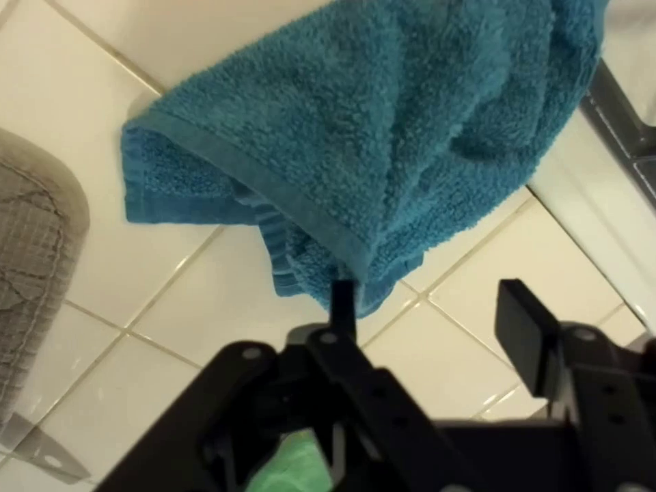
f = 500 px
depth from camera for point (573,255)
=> around 28.3 cm
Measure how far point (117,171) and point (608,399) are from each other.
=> around 19.8 cm
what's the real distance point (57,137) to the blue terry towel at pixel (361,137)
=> around 13.0 cm
